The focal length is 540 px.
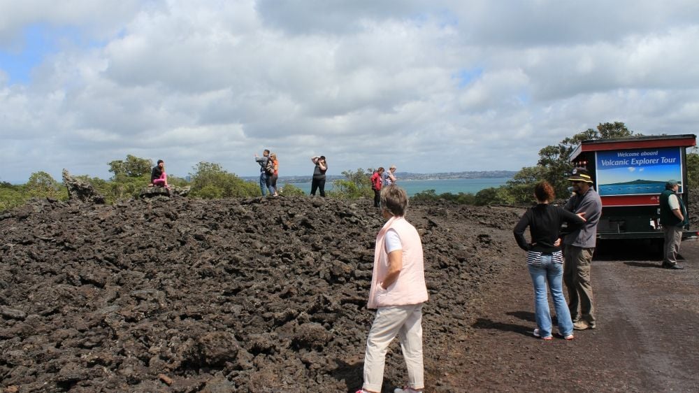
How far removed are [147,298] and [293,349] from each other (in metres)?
2.28

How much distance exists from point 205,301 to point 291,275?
1.64 meters

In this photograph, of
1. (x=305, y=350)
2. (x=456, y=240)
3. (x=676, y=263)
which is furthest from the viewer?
(x=456, y=240)

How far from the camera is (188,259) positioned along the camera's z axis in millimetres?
8688

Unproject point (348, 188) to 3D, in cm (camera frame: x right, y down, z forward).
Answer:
(-6, -49, 3272)

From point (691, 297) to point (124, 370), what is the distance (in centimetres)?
823

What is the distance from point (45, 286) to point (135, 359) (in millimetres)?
2906

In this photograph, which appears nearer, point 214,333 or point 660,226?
point 214,333

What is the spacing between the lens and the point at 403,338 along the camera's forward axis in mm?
4625

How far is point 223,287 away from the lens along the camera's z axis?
7.50 metres

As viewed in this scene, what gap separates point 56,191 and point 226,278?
18244mm

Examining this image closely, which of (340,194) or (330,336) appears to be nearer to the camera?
(330,336)

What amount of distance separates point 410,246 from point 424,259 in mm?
6227

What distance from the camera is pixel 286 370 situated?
5219 mm

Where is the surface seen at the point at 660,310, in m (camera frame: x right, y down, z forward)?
(4.48, 1.64, 7.79)

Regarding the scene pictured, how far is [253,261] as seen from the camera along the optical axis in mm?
8562

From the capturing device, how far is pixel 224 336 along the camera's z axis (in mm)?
5246

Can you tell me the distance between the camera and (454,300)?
8.57 m

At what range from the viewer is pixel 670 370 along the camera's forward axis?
5.48 metres

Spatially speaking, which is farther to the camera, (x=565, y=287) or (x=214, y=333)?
(x=565, y=287)

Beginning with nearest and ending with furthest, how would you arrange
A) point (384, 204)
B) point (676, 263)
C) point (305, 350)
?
point (384, 204) → point (305, 350) → point (676, 263)

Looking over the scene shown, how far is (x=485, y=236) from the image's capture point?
1565cm

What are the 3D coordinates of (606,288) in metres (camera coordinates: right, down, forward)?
(4.46, 1.60, 9.41)
